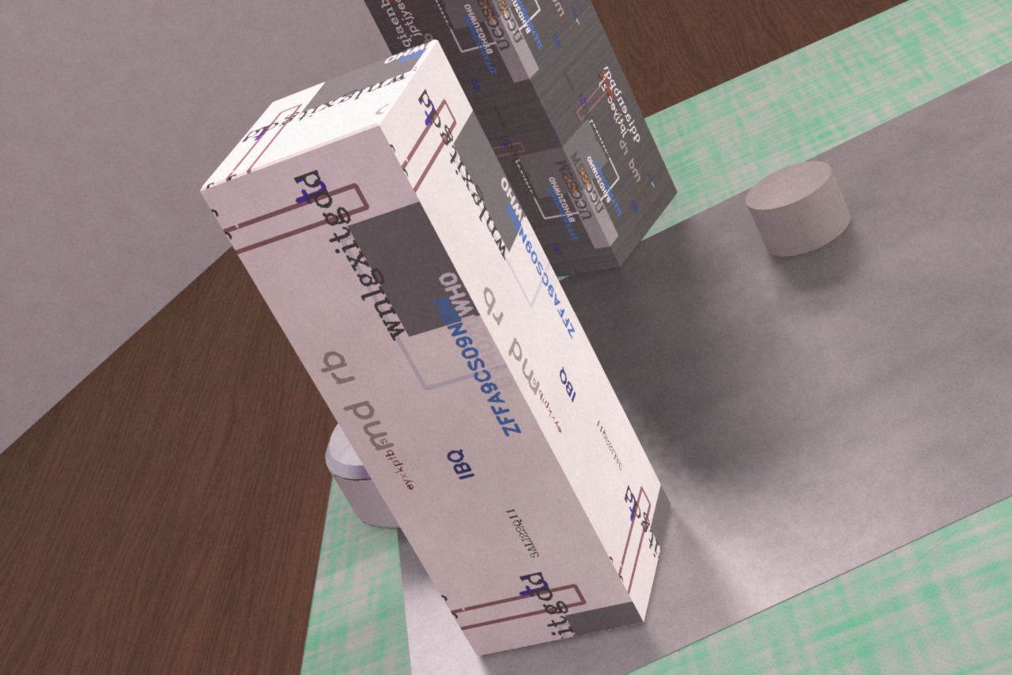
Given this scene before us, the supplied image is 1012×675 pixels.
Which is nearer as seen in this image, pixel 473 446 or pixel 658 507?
pixel 473 446

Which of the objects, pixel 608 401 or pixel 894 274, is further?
pixel 894 274

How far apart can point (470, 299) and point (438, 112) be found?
2.45 inches

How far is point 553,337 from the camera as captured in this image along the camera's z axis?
1.788 ft

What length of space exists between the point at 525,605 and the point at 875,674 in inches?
5.12

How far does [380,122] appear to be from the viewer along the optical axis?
472mm

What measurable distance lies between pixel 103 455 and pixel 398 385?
2.586 m

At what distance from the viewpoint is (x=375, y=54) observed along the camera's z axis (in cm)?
414.0

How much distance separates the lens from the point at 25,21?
3.365m

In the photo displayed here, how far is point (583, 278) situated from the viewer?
81.5 cm

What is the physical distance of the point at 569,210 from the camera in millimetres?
798

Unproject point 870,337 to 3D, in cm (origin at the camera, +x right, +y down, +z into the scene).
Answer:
(14.6, 0.0, 64.3)

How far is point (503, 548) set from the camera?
54.7 centimetres

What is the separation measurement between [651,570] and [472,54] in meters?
0.302

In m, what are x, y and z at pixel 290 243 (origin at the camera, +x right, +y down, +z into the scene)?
(-0.067, -0.029, 0.500)

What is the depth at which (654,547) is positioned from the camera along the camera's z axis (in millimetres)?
578

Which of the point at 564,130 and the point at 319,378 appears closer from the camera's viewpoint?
the point at 319,378
